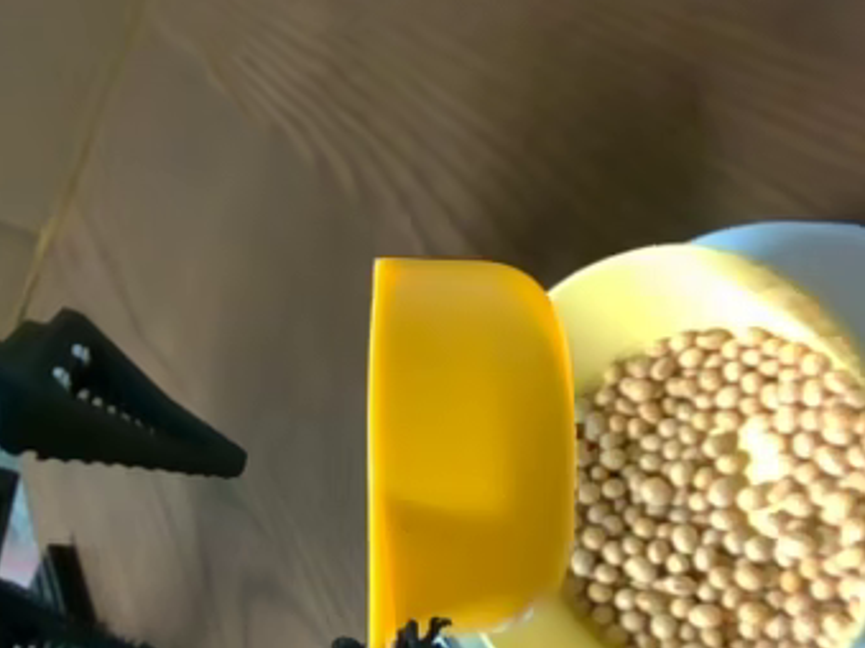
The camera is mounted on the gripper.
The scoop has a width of three centimetres.
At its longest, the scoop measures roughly six centimetres.
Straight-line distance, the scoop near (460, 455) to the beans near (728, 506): twelve centimetres.
